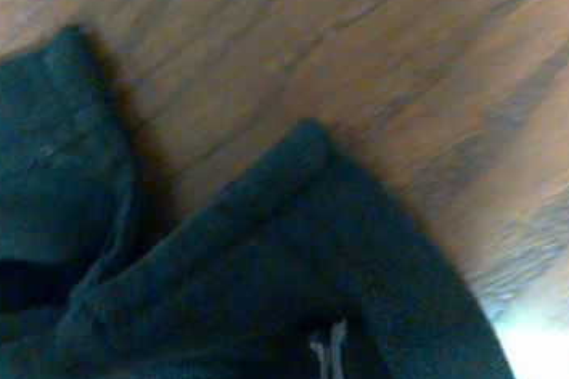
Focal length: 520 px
The gripper is lined up with the dark fabric located at 23,338 once it moves six centimetres left and zero centimetres up.
